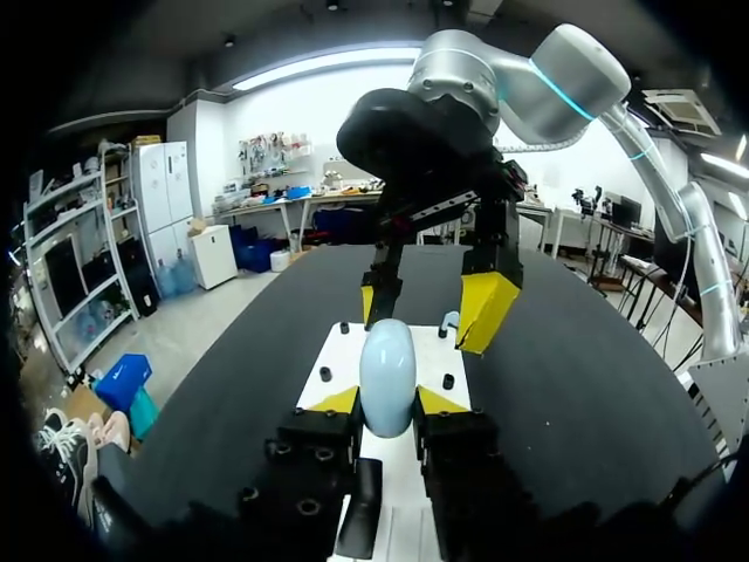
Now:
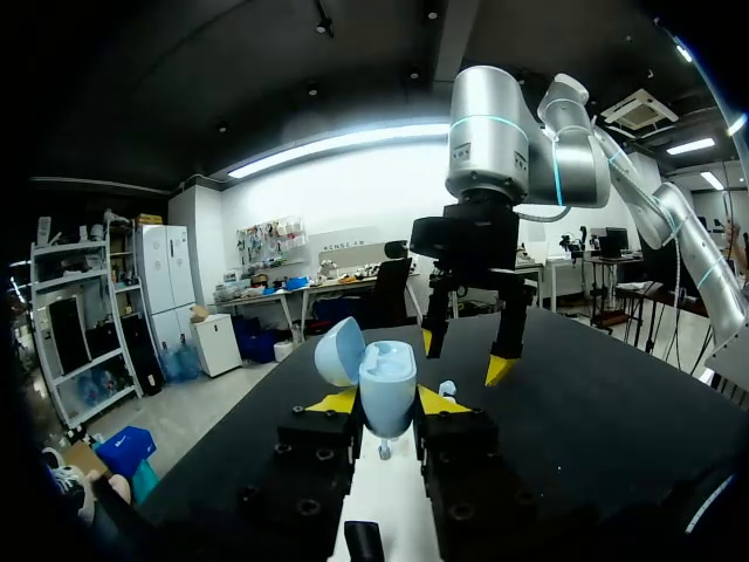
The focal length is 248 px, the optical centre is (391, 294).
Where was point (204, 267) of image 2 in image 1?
[203, 179]
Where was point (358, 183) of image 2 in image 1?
hidden
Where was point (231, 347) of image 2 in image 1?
[227, 258]
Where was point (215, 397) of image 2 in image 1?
[210, 310]
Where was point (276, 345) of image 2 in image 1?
[273, 255]
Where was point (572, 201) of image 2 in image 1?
moved
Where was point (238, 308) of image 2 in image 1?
[236, 218]
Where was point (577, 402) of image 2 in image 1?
[572, 362]
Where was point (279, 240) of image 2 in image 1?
[283, 150]
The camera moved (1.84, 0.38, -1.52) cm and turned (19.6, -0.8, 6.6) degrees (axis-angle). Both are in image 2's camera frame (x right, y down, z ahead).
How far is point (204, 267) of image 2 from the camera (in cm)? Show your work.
Match in image 1: (203, 179)
Lens distortion: too large to triangulate
Estimated depth ≈ 272.2 cm
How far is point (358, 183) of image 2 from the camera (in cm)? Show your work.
Match in image 1: hidden, so can't triangulate
Estimated depth ≈ 298.1 cm
